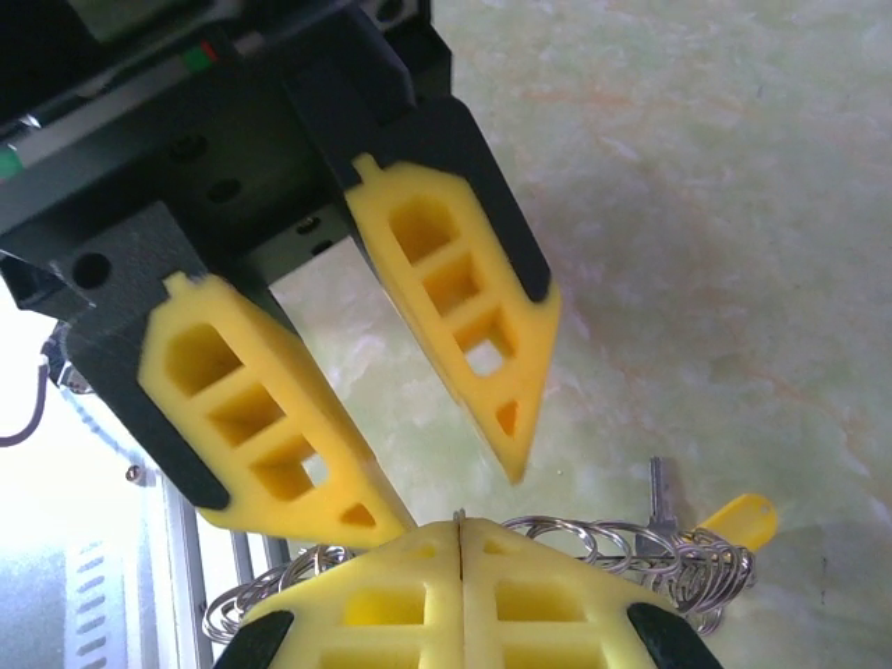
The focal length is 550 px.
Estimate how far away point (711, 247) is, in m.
0.292
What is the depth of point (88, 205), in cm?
9.0
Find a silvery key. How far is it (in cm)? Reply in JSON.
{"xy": [661, 488], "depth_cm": 24.8}
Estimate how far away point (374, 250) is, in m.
0.095
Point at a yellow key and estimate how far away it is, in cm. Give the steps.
Pixel: (739, 519)
Endpoints: (731, 542), (755, 494)
Apparent size = √((755 - 731)² + (542 - 494)²) = 54 px
Real size ≈ 2.3 cm
Distance from the camera = focal length × real size / apparent size = 550 × 2.3 / 54 = 23.4 cm
